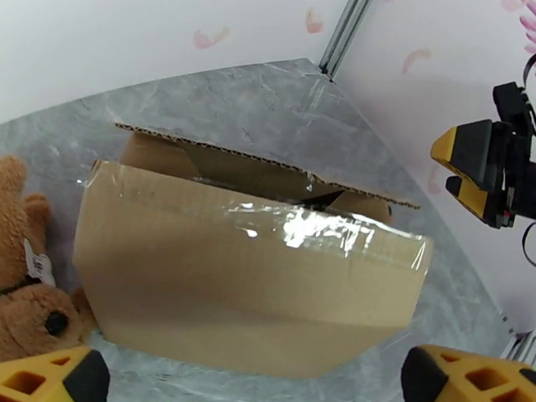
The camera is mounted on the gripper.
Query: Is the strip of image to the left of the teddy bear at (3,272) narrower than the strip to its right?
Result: yes
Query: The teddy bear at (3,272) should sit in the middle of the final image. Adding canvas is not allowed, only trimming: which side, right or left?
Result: right
